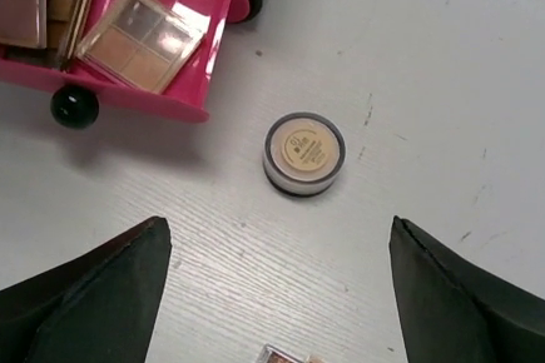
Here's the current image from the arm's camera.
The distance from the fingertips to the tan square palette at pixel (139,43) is 256 mm.
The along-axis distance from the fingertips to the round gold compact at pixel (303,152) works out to 169 mm.
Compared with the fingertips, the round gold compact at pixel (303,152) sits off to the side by 8 mm to the right.
